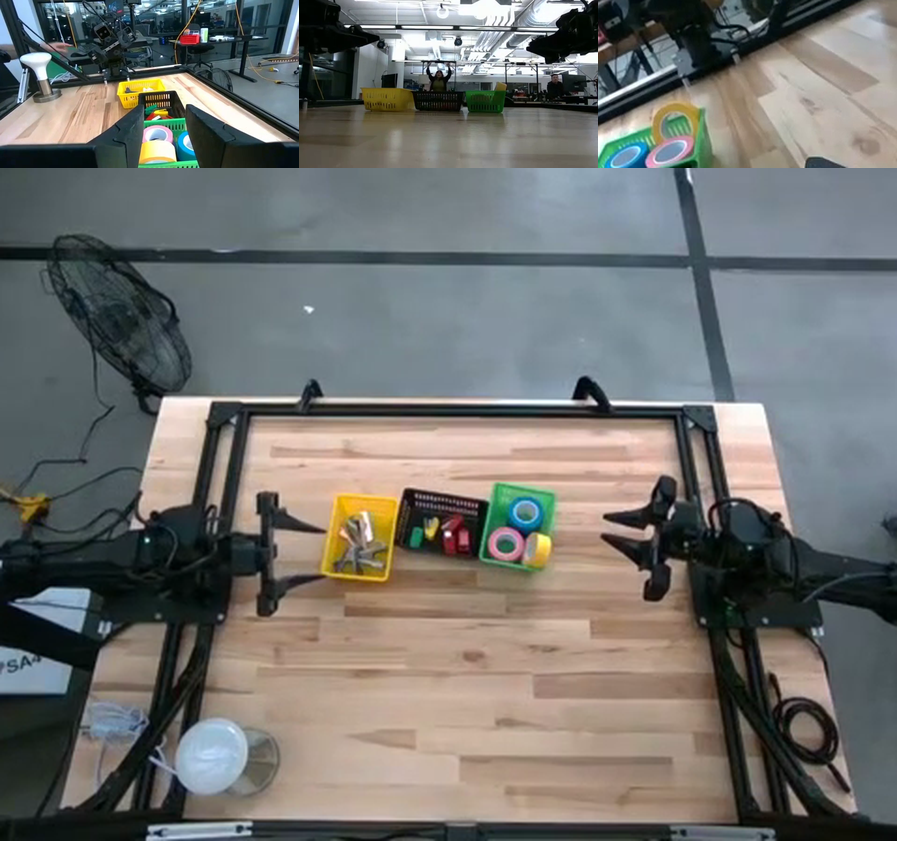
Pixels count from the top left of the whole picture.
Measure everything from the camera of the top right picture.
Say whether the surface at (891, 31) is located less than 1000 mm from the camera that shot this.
yes

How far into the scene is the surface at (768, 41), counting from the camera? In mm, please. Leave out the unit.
765

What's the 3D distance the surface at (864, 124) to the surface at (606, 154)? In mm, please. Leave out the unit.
308

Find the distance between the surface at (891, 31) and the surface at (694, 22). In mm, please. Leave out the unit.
318

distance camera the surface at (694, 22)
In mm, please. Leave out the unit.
697

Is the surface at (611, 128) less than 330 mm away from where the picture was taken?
no

